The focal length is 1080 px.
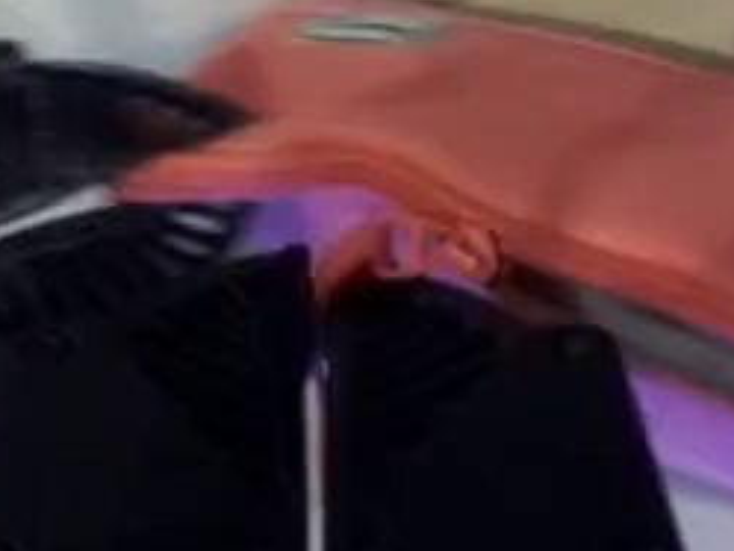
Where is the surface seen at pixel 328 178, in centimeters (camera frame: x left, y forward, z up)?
(0.7, 20.1, 1.8)

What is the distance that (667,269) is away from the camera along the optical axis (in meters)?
0.173

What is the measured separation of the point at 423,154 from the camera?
7.85 inches

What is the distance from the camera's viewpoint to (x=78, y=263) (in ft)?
0.729

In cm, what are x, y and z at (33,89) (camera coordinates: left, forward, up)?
(7.0, 22.0, 3.9)

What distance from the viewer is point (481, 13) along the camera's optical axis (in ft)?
0.956

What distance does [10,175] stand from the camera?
0.731ft

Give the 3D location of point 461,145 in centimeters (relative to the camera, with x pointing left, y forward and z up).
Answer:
(-1.8, 20.2, 2.5)

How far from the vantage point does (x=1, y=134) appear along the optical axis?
0.221 metres

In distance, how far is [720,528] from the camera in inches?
11.15

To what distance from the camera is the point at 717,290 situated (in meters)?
0.173

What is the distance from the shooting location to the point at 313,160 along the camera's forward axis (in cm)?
20.1
